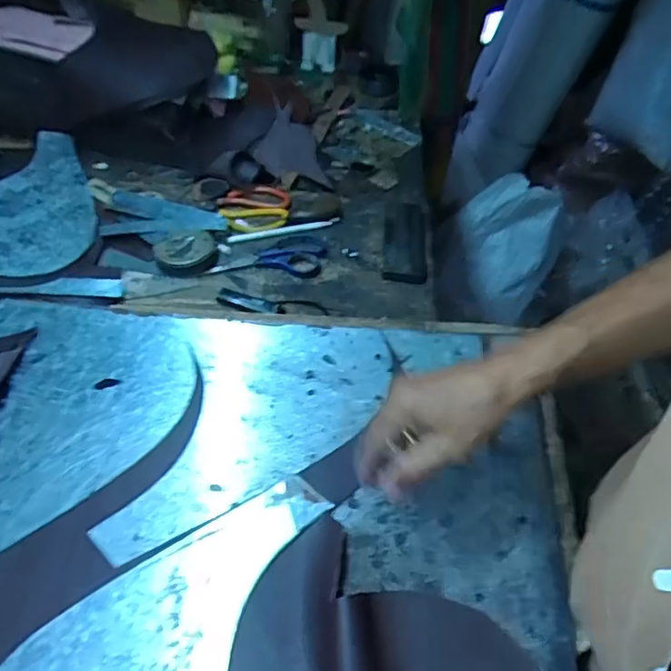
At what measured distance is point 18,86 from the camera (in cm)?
81.1

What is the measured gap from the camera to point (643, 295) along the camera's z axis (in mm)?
396

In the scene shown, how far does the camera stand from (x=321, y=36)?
3.354ft

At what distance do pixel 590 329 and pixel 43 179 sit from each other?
715 millimetres

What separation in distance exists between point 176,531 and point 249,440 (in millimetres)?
103

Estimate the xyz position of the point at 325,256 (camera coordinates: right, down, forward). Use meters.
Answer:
(-0.014, -0.104, 0.718)

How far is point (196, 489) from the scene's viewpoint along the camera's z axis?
493 millimetres

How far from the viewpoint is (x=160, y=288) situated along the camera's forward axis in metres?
0.676

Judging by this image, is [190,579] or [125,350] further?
[125,350]

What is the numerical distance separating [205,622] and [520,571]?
0.257 metres

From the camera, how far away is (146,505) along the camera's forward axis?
0.484 metres

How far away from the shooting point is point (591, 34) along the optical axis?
172.7 cm

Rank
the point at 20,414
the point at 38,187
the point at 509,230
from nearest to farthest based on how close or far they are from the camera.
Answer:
the point at 20,414 < the point at 38,187 < the point at 509,230

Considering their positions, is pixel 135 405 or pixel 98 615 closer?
pixel 98 615

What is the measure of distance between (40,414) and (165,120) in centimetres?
48.6

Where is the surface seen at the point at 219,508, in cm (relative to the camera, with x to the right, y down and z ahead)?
(-10.3, 15.5, 48.4)

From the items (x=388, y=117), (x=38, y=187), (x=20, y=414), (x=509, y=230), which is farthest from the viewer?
(x=509, y=230)

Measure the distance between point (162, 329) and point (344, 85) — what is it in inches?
25.41

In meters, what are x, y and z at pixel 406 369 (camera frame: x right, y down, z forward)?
(0.076, 0.036, 0.575)

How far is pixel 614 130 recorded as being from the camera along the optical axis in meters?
1.714

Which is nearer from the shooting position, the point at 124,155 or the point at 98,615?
the point at 98,615

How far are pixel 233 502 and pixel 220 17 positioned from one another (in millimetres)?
973

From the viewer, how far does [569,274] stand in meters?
1.623
